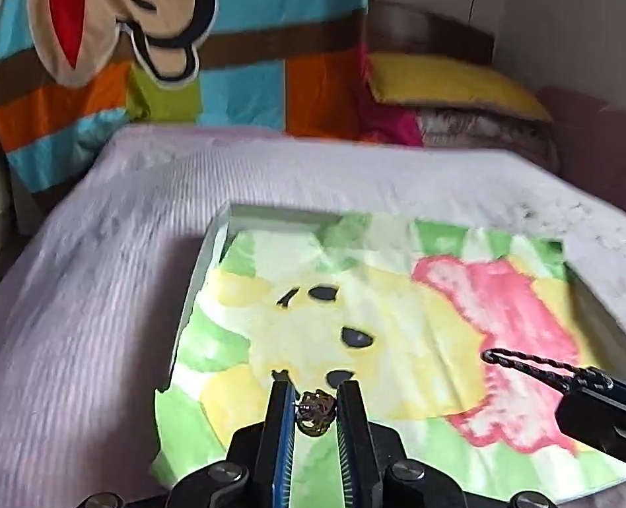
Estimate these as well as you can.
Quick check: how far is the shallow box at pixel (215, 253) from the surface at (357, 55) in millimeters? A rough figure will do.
About 1193 mm.
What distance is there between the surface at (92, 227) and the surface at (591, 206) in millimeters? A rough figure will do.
About 673 mm.
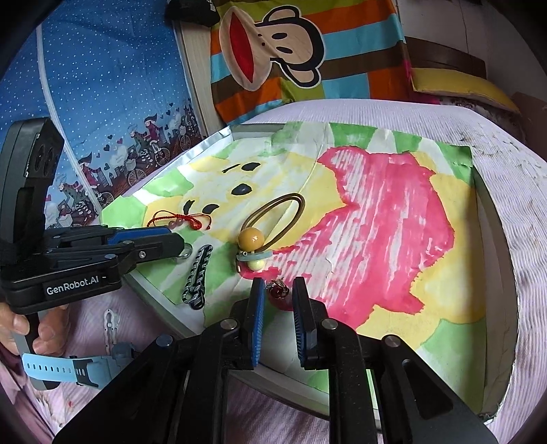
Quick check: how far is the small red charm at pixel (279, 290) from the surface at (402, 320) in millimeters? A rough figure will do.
About 83 mm.
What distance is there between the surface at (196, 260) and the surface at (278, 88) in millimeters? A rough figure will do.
About 1199 mm.
